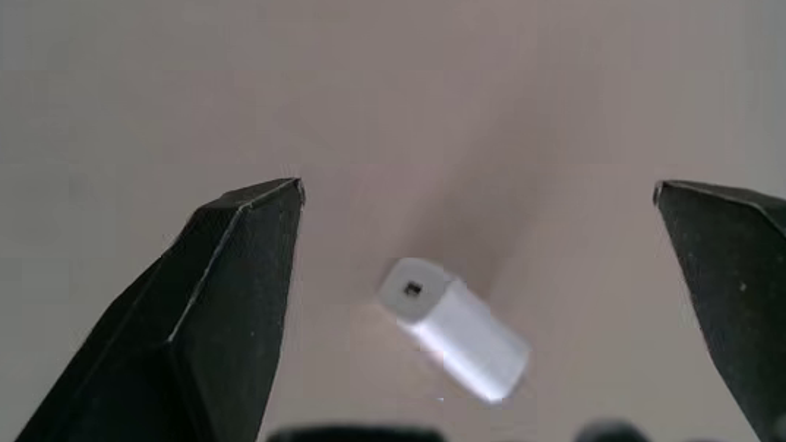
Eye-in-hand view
grip width for the white charger near (455, 328) - 1.2 inches
the white charger near (455, 328) length estimate - 2.6 inches
the white charger near (455, 328) distance to camera - 8.3 inches
